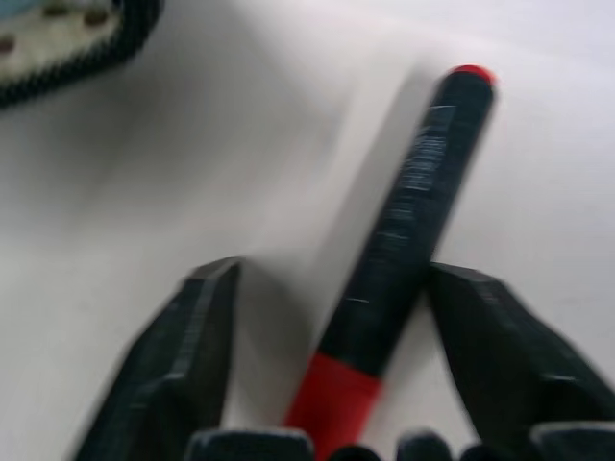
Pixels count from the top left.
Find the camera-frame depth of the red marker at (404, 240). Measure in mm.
about 94 mm

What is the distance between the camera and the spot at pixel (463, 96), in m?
about 0.102 m

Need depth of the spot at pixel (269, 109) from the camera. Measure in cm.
about 11.7 cm

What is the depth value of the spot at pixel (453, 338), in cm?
about 8.5 cm

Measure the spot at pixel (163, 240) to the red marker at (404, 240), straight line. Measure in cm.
about 6.4 cm

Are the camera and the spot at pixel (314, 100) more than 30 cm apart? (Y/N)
N

